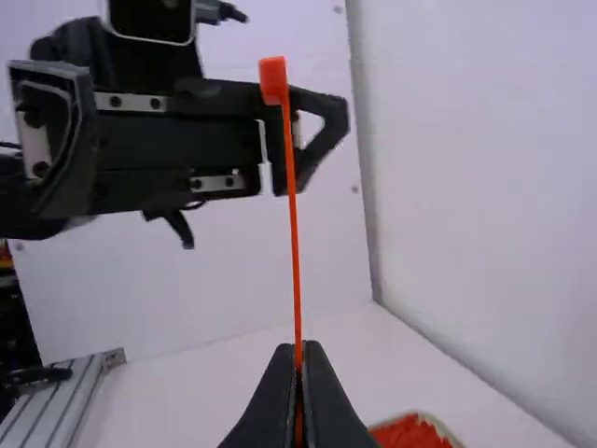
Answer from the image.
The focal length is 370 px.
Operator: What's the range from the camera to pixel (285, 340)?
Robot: 82.7 cm.
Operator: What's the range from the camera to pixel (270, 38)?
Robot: 80.2 cm.
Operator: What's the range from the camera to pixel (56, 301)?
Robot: 75.4 cm.
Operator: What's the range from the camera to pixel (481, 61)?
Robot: 54.1 cm.
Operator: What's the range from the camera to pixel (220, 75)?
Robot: 78.3 cm.
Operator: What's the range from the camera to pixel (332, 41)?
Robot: 84.2 cm.
